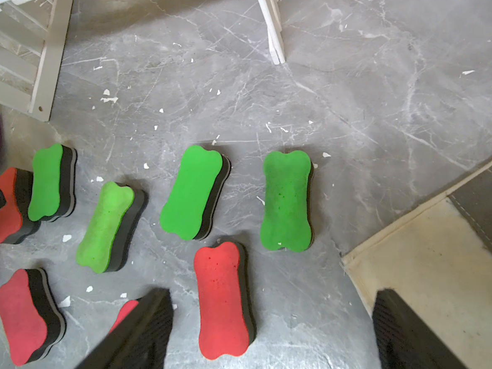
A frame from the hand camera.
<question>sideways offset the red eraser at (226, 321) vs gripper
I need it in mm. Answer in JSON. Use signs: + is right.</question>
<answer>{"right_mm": -30}</answer>
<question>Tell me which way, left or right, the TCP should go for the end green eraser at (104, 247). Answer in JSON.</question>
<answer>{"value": "left"}</answer>
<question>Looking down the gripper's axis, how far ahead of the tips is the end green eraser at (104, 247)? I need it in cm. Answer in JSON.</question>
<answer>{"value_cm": 11.5}</answer>
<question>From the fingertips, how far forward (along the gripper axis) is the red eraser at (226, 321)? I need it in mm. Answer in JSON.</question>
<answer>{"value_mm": 64}</answer>
